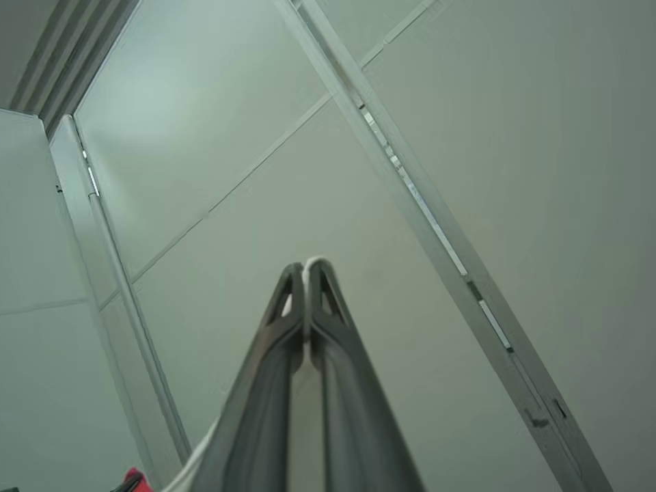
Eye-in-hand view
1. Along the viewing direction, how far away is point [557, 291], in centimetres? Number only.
49.0
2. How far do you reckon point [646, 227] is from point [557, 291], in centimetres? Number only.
12.9
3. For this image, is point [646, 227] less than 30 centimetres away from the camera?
no
